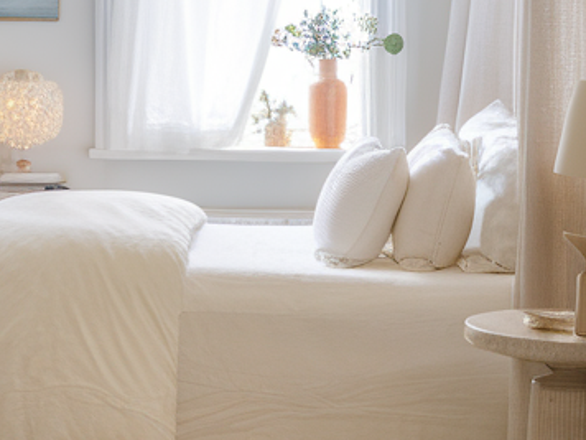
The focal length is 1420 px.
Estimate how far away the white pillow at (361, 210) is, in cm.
365.4
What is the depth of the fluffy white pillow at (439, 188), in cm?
362.3
